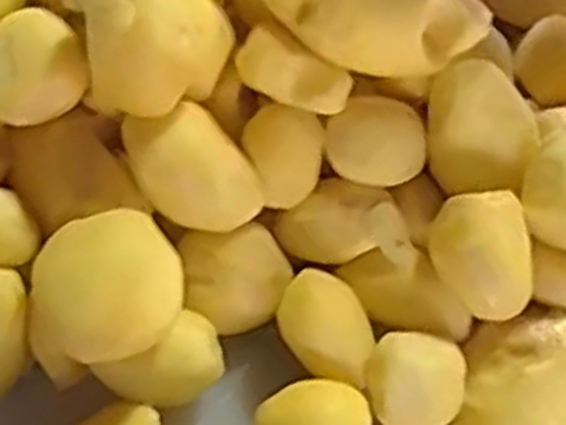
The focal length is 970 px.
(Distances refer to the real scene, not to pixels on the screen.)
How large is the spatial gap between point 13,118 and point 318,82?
0.573ft

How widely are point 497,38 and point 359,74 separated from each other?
0.14 meters

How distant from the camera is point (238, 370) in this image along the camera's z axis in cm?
58.0

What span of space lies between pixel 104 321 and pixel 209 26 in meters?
0.17

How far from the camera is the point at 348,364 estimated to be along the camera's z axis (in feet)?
1.81

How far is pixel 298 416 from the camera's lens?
0.54 m

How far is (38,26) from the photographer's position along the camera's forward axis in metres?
0.55

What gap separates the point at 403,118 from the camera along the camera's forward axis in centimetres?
56.8

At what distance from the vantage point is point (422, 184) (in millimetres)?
597

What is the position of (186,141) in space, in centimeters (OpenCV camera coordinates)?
(-5.4, -3.9, 53.2)

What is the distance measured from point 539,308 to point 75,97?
296 millimetres

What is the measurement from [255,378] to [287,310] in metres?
0.05

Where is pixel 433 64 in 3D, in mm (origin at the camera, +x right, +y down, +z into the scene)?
(87, -85, 569)

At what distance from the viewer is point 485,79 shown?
0.56m

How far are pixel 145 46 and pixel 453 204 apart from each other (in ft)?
0.65

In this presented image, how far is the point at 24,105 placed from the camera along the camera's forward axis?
53.2cm

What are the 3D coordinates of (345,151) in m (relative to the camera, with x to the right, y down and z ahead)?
(0.036, -0.036, 0.581)

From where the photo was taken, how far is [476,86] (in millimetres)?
564
